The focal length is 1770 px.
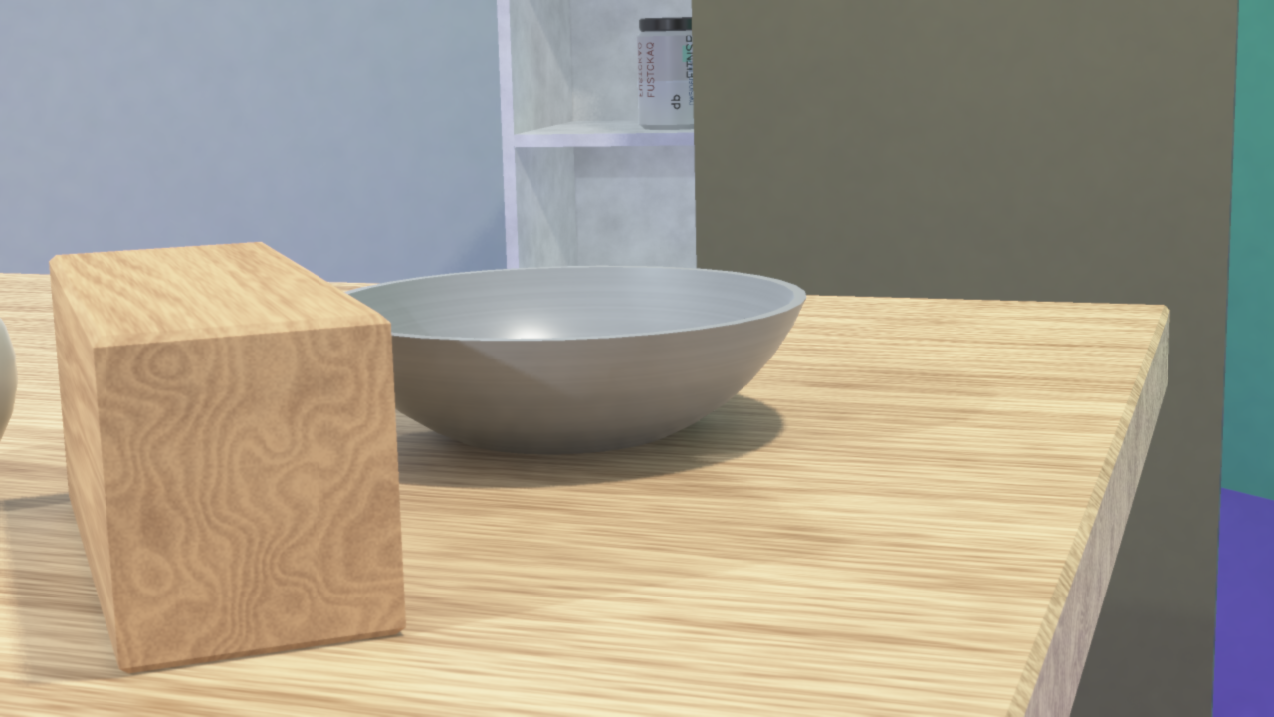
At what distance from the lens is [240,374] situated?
28.3 cm

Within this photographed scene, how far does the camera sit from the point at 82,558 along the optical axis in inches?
13.78

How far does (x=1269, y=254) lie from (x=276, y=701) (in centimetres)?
273.8

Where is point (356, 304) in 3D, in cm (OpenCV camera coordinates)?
(-4.8, -0.9, 30.1)

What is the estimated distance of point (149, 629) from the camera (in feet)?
0.931

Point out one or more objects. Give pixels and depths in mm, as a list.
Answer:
- block (228, 452): 284 mm

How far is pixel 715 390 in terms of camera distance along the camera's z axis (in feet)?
1.370

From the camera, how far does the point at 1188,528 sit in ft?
4.597

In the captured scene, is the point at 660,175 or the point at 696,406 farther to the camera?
the point at 660,175

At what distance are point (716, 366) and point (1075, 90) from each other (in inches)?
40.75

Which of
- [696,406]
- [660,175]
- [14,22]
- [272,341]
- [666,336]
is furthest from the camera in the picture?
[14,22]

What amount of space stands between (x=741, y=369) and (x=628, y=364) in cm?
3.5

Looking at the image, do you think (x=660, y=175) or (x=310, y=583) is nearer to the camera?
(x=310, y=583)

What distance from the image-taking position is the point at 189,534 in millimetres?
284

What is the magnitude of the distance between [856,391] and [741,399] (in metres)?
0.033

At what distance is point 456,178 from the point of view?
9.904 ft

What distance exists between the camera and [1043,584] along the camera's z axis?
0.319m

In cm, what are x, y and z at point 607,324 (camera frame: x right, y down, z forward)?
(-0.8, -1.0, 49.9)
